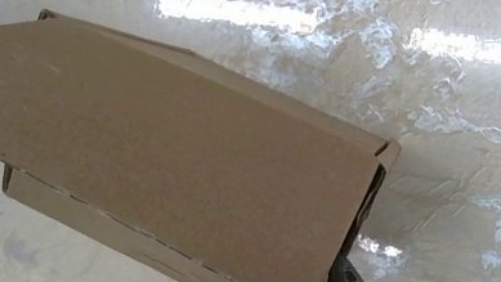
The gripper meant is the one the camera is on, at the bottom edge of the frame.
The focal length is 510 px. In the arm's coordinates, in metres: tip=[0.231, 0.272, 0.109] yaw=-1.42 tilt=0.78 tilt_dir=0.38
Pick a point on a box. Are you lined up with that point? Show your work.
Box: at (201, 173)
Going straight down, the gripper lands at: (369, 220)
Error right in the image ≈ -0.023 m
Error up in the image ≈ 0.029 m
Image right, in the arm's axes = (cos(yaw), sin(yaw)) = (cos(-1.42), sin(-1.42)) = (0.150, -0.989)
Image up, in the arm's axes = (-sin(yaw), cos(yaw)) = (0.989, 0.150)
Move = error right * image right + error up * image up = -0.023 * (0.150, -0.989) + 0.029 * (0.989, 0.150) = (0.025, 0.027) m
Goal = tip + move = (0.231, 0.272) + (0.025, 0.027) = (0.256, 0.299) m
Distance to move = sqrt(0.025^2 + 0.027^2) = 0.037 m
Lined up (within 0.02 m)? 0.037 >= 0.02, so no
